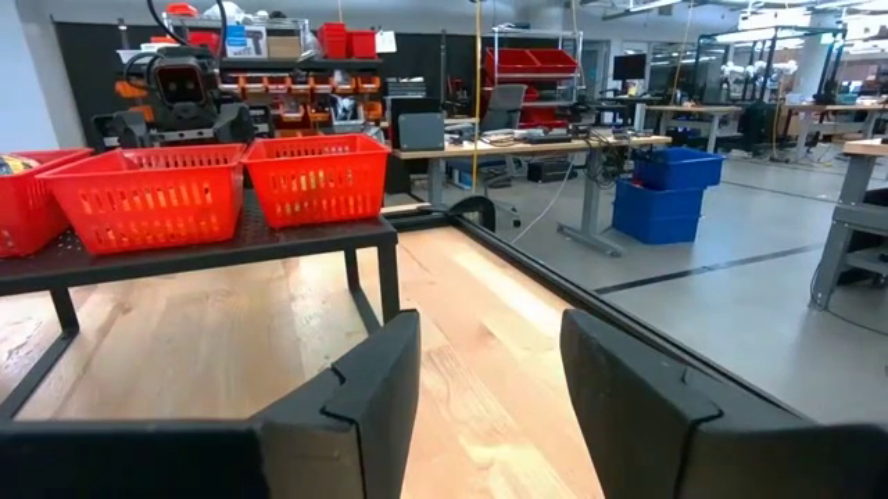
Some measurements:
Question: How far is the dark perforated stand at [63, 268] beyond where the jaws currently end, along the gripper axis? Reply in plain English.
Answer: Depth-wise, along the approach, the dark perforated stand at [63, 268] lies in front of the fingers by 16.4 centimetres.

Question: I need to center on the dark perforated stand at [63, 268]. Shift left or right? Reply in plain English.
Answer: To grasp the dark perforated stand at [63, 268], the jaws have to slide left.

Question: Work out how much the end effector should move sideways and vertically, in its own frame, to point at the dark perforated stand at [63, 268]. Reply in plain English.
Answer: To line the gripper up with the dark perforated stand at [63, 268] in its own frame, it should move 25.7 centimetres left and 5.3 centimetres down.

